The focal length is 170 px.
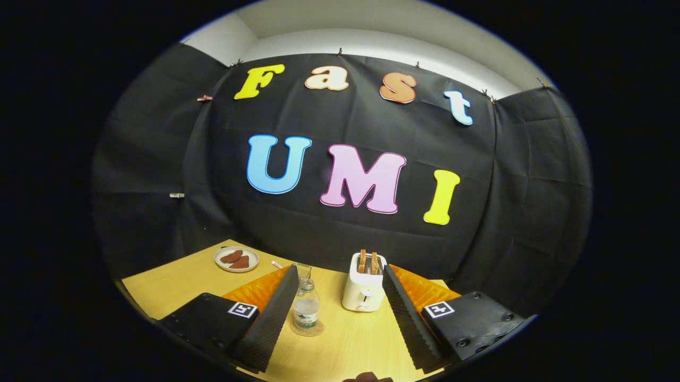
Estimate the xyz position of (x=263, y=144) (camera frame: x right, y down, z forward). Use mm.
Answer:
(-381, -292, 723)

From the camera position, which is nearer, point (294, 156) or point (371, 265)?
point (371, 265)

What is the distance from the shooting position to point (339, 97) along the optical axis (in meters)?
0.716

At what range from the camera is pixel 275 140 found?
722mm

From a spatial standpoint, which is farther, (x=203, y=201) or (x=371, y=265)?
(x=203, y=201)

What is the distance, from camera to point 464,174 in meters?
0.721

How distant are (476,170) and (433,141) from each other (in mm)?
311

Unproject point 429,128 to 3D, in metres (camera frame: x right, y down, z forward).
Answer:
(0.419, -0.394, 0.717)

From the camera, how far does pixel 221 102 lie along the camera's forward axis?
0.718m

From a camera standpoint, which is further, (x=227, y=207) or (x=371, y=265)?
(x=227, y=207)

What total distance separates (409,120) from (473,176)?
464 millimetres

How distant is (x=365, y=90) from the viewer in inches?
28.16

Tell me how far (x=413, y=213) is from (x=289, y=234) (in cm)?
56.1

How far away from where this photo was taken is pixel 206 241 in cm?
78.7

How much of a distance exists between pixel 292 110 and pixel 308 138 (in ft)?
0.681

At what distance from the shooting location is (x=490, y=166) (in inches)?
28.21

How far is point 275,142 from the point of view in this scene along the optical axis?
0.723 metres

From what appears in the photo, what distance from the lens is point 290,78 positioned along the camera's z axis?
713mm

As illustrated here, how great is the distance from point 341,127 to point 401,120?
293 mm

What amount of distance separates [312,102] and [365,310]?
3.270 ft

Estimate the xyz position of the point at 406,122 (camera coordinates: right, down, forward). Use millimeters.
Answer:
(294, -409, 717)
